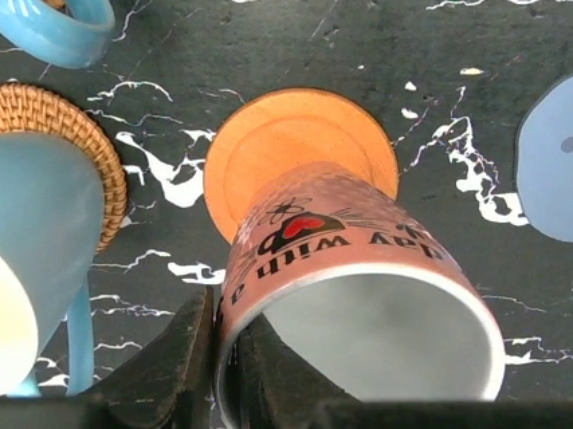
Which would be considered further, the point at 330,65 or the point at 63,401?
the point at 330,65

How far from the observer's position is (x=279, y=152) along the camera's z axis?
0.787ft

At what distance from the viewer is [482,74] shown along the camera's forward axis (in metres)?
0.23

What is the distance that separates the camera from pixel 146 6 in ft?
0.73

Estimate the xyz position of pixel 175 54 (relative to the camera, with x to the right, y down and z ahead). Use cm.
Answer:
(-4.9, -7.0, 23.0)

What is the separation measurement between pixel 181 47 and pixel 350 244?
150 mm

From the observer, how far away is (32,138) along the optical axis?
218mm

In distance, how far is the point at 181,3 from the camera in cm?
22.1

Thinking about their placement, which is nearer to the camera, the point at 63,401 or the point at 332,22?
the point at 63,401

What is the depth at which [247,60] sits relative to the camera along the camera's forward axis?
9.05 inches

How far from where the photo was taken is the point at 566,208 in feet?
0.82

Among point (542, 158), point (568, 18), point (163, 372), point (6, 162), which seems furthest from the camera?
point (542, 158)

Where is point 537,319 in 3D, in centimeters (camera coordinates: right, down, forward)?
(12.8, 5.4, 28.0)

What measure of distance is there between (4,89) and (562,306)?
29.1 cm

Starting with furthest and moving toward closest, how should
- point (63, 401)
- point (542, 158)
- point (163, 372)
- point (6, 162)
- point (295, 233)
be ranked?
point (542, 158)
point (6, 162)
point (295, 233)
point (163, 372)
point (63, 401)

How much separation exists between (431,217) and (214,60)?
12.4 centimetres

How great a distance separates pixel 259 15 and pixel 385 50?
54 millimetres

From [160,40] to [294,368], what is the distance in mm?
178

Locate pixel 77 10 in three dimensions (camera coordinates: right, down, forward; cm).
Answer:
(-7.0, -6.9, 17.4)

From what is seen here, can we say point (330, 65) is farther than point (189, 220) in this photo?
No

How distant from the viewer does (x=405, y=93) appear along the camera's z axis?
0.765 feet

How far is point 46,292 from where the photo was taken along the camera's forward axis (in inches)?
6.66
